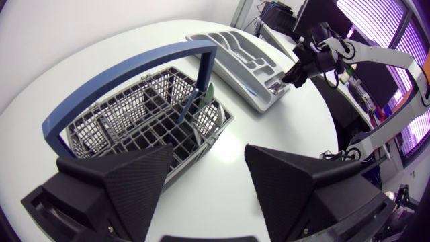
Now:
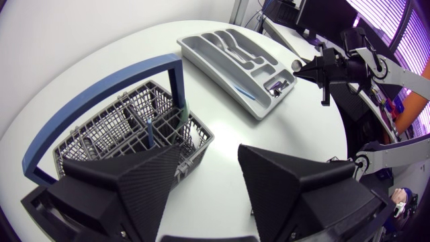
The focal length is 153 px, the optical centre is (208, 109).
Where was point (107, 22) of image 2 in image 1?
[117, 12]
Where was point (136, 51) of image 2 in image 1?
[144, 43]
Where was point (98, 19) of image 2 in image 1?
[108, 9]
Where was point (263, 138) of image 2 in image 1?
[265, 131]
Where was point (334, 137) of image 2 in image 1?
[325, 135]
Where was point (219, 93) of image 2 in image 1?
[224, 88]
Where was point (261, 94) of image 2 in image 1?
[262, 91]
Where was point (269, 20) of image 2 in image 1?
[267, 26]
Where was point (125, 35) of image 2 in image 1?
[132, 27]
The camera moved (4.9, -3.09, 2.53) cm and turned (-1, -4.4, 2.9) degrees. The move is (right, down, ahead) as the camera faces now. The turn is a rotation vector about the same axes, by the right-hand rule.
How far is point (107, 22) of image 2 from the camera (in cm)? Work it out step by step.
Match in image 1: (117, 12)
Lens distortion: too large to triangulate
Estimated depth ≈ 43.8 cm
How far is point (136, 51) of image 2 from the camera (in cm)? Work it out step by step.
Match in image 1: (144, 43)
Lens distortion: too large to triangulate
Estimated depth ≈ 48.1 cm
